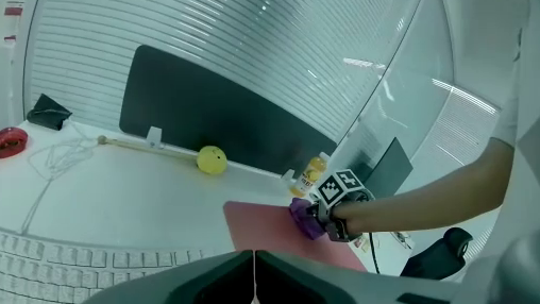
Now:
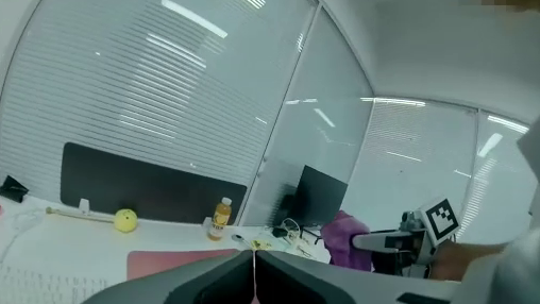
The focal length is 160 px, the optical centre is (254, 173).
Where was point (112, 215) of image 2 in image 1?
[193, 151]
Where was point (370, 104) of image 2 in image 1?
[447, 92]
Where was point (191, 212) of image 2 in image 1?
[278, 160]
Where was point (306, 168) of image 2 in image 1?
[394, 141]
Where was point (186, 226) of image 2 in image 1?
[268, 176]
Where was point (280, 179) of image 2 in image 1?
[359, 144]
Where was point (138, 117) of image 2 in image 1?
[248, 31]
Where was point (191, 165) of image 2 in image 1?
[293, 106]
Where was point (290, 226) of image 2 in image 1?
hidden
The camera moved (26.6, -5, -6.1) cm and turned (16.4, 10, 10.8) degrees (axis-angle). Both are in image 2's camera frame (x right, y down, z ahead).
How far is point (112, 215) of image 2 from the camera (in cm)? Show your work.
Same point in image 1: (193, 151)
Lens distortion: too large to triangulate
Depth by eye ≈ 48.4 cm
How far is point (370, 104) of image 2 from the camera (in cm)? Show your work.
Same point in image 1: (447, 92)
Lens distortion: too large to triangulate
Depth by eye ≈ 147.0 cm
